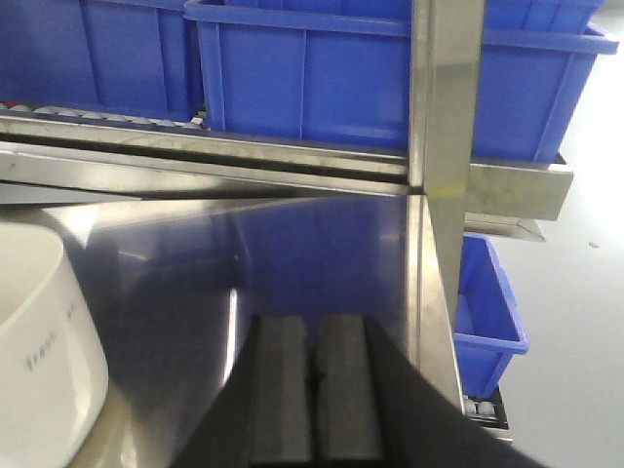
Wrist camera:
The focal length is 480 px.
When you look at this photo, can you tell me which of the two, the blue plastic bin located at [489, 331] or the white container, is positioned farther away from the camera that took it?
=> The blue plastic bin.
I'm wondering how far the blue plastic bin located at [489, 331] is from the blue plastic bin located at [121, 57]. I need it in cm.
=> Approx. 84.5 cm.
